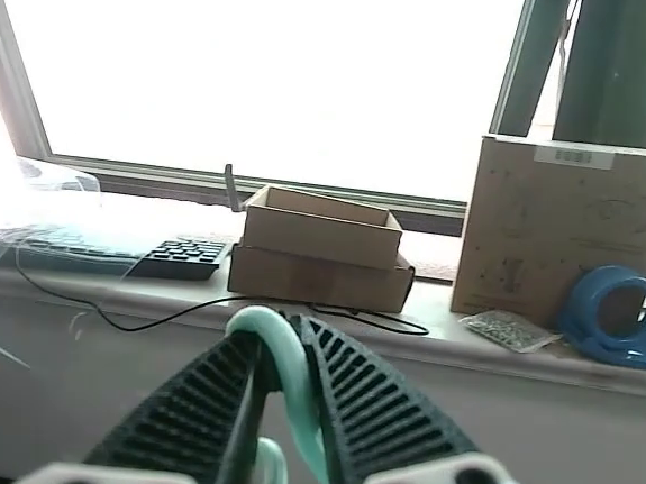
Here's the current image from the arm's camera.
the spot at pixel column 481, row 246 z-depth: 0.577 m
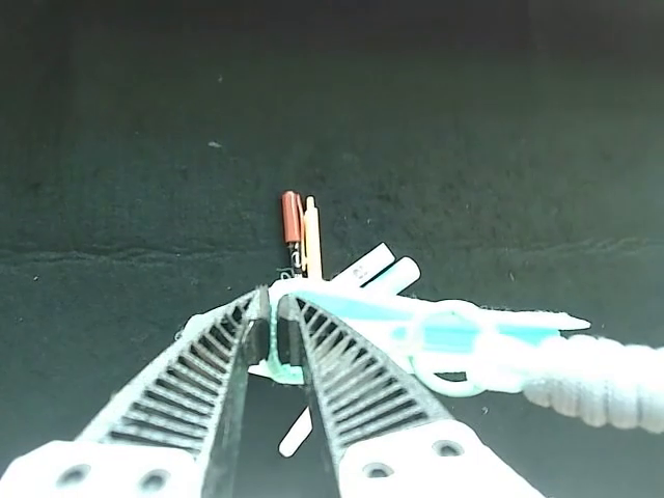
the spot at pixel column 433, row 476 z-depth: 0.074 m
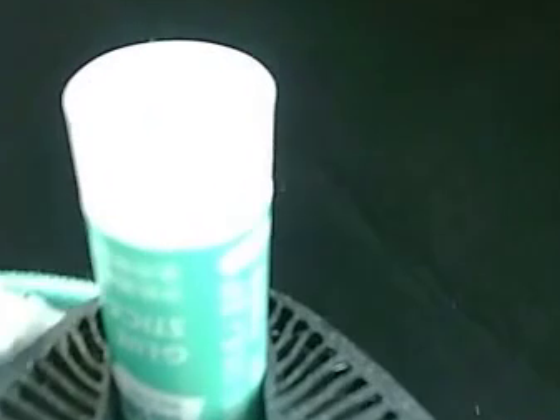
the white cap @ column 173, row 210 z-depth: 0.087 m
